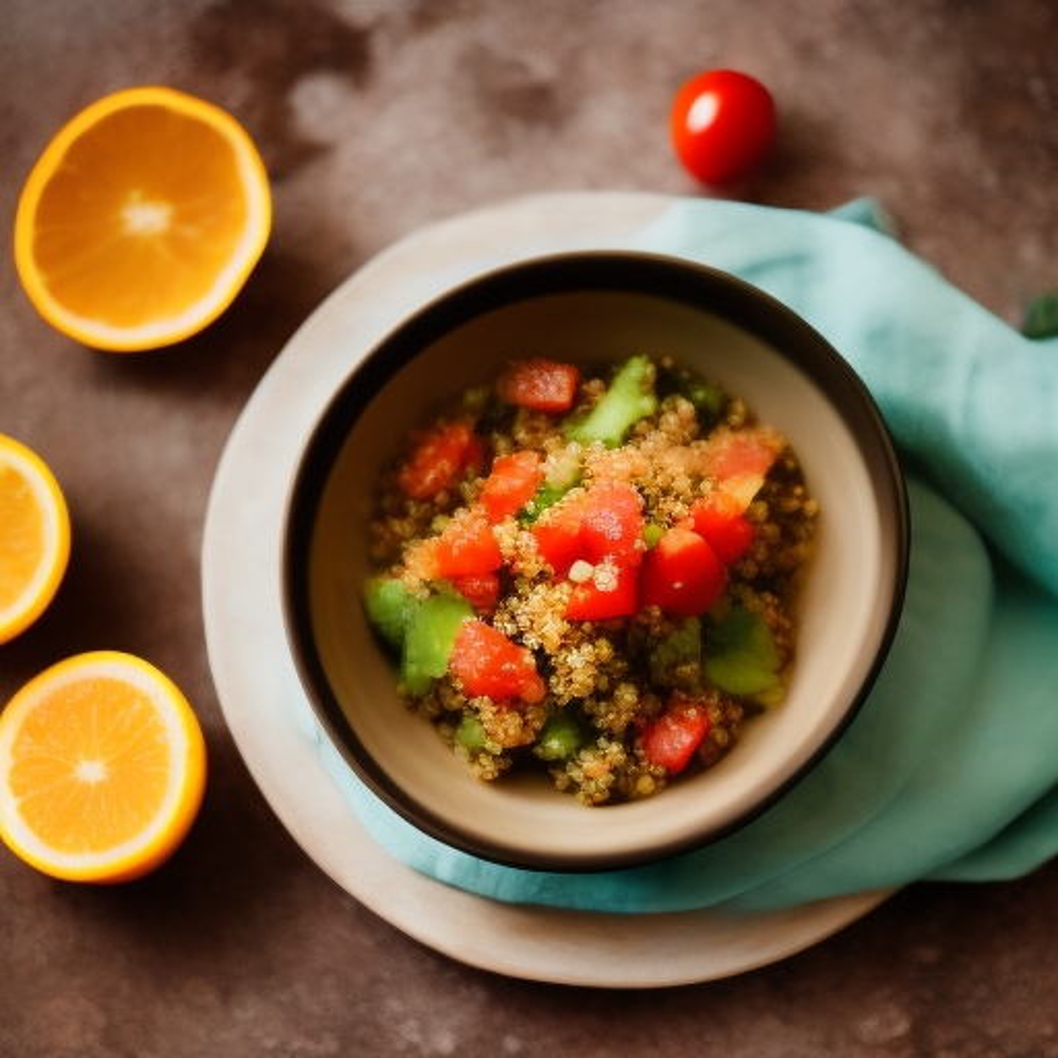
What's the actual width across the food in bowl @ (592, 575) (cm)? Best guess: 10.9cm.
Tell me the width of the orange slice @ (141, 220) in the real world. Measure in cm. It's about 7.2cm across.
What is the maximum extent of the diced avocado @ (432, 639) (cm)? That's around 2.7cm.
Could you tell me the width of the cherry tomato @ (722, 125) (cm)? Looks like 3.1cm.
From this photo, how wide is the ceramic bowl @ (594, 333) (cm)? My estimate is 15.5cm.
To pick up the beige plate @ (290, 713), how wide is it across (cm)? 19.1cm wide.
